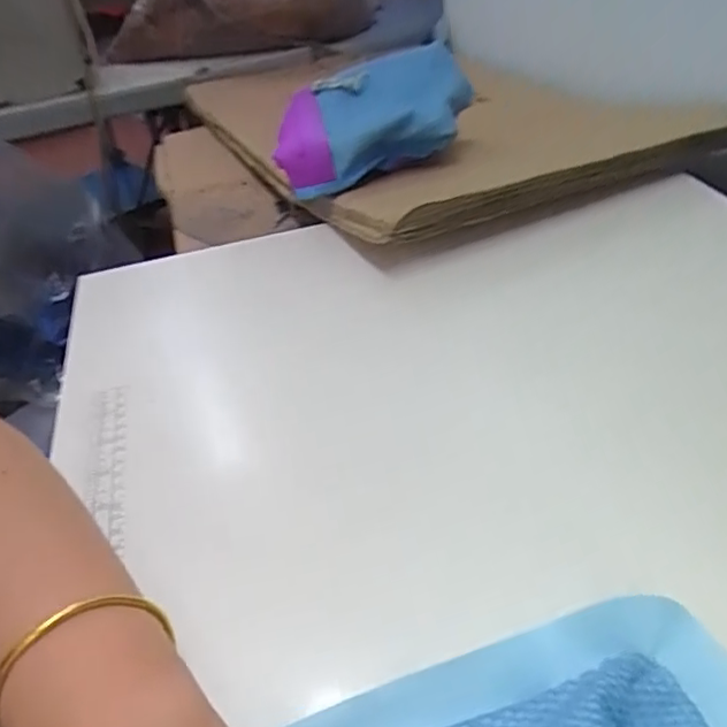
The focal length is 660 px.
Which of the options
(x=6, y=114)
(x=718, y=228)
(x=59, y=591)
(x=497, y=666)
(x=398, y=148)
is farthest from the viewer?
(x=6, y=114)

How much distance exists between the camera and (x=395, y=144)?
0.581 meters

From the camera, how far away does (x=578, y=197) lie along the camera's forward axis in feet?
1.800

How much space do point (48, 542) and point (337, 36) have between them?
127.5 centimetres

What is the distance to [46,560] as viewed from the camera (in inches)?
9.16

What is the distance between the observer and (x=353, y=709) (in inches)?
9.58

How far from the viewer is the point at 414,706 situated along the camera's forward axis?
246 millimetres

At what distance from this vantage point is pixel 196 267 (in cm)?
55.4

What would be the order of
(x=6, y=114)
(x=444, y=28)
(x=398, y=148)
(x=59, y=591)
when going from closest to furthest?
1. (x=59, y=591)
2. (x=398, y=148)
3. (x=6, y=114)
4. (x=444, y=28)

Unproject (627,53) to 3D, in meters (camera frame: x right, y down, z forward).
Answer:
(0.548, -0.644, 1.362)

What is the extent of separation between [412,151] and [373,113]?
0.160ft

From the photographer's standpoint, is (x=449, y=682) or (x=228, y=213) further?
(x=228, y=213)

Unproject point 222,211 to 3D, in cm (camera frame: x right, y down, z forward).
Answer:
(-15.2, -16.4, 70.7)

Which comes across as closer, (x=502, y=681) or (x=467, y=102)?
(x=502, y=681)

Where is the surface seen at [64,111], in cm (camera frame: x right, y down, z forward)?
(-42.4, -35.9, 93.2)

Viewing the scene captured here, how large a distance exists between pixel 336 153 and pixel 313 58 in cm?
81.8

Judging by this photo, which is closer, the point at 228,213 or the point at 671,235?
the point at 671,235

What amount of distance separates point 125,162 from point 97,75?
3.733 ft

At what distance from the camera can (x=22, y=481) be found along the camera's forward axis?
0.879 ft

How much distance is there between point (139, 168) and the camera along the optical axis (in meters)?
2.028

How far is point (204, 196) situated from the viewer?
29.47 inches

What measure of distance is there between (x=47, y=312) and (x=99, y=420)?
0.651 m

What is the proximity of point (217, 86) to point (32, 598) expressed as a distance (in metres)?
0.965
